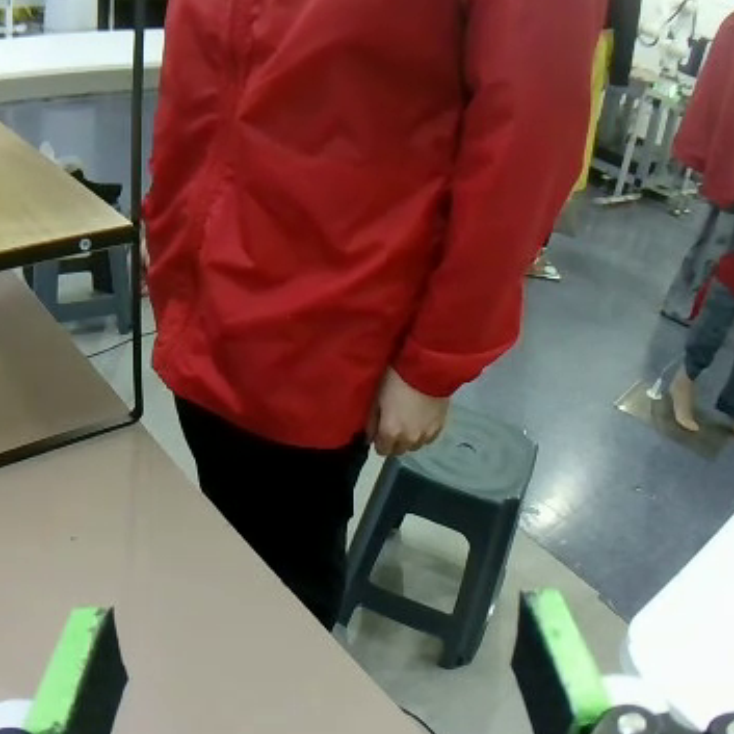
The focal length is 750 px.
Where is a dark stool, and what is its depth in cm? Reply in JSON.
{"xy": [464, 485], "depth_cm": 124.7}
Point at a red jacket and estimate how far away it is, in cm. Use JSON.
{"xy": [373, 132], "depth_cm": 54.4}
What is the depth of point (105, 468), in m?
0.53
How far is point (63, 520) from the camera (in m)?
0.48
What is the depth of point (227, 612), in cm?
43.4
